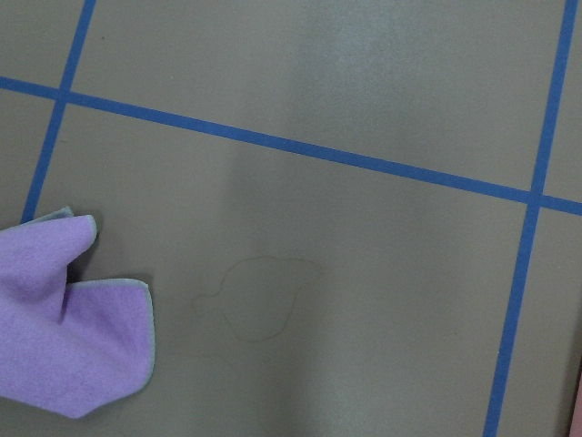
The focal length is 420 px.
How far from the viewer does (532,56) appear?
1.133ft

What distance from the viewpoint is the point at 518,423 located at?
32.3 cm

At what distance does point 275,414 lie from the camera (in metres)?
0.331

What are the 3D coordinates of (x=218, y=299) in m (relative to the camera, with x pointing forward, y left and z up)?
(0.341, 0.059, -0.067)

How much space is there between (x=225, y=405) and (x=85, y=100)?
0.279 m

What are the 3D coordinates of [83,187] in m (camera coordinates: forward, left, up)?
(0.353, 0.175, 0.025)

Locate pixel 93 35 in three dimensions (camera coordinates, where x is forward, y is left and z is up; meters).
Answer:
(0.363, 0.172, 0.157)

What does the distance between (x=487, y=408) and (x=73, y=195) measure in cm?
37.5

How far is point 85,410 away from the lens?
12.44 inches

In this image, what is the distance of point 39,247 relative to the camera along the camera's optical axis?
0.310 meters

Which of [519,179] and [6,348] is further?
[519,179]

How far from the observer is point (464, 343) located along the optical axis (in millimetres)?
329

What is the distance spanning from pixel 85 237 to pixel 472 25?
1.175 ft

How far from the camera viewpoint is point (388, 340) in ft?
1.090

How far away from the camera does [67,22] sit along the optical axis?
365 mm

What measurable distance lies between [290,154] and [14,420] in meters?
0.316

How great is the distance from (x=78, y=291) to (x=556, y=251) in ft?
1.264

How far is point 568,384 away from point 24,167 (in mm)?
475

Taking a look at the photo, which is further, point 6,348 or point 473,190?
point 473,190

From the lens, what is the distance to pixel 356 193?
0.343m
